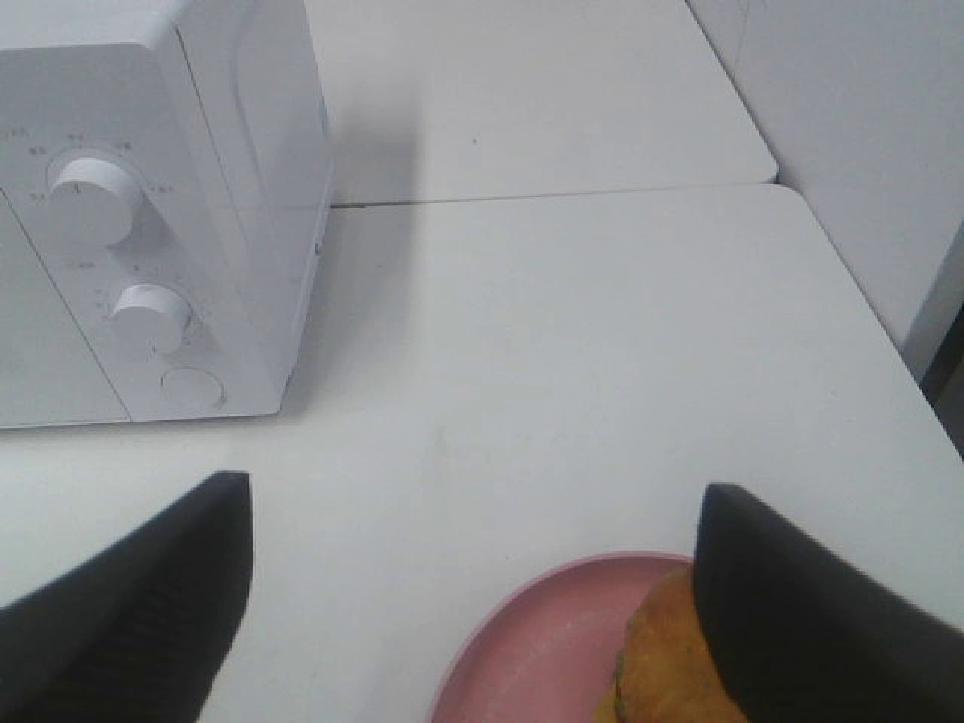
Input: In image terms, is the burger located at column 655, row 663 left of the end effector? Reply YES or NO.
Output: NO
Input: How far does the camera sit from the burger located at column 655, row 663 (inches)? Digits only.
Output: 11.1
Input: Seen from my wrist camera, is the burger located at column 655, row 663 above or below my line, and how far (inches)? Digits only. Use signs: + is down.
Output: 5.6
